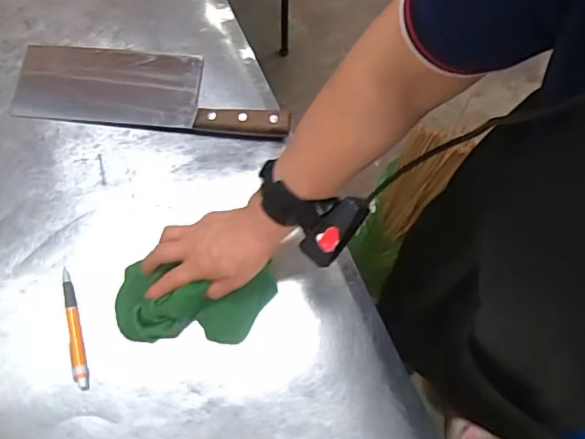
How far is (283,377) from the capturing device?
1.751 feet

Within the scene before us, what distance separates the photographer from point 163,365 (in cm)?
53.0

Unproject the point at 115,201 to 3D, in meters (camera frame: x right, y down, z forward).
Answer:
(-0.210, -0.021, 0.601)

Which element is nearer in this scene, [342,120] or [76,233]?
[342,120]

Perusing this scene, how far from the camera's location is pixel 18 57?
2.121 ft

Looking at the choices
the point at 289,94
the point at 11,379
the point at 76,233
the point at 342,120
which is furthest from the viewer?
the point at 289,94

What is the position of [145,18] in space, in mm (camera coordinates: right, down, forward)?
(-197, -267, 681)

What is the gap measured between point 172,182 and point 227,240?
0.487 ft

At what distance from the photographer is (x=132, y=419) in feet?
1.662

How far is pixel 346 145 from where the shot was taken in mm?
414

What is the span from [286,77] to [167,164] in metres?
0.903

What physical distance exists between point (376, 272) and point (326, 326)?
59.7cm

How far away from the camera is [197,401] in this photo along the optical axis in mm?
520

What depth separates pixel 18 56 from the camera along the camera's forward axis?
64.7 cm

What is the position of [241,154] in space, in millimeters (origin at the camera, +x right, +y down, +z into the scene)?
(-63, -78, 628)

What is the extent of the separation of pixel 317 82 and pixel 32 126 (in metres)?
0.964

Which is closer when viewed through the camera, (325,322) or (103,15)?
(325,322)

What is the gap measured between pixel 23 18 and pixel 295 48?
911 millimetres

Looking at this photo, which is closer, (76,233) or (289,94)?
(76,233)

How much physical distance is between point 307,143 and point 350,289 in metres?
0.210

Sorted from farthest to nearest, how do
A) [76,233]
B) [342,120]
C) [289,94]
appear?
[289,94], [76,233], [342,120]

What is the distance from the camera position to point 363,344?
0.551 meters

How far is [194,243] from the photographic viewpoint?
0.527m
